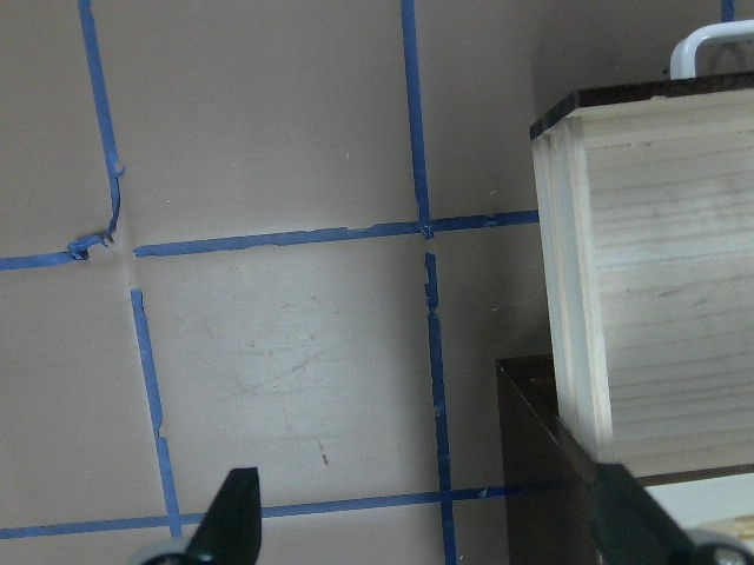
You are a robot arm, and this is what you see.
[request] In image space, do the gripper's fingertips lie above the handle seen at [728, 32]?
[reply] no
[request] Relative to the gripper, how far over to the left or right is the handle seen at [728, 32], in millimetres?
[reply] 174 millimetres right
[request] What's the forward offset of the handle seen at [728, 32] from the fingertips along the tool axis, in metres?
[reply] 0.15 metres
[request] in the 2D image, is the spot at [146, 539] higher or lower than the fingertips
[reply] lower
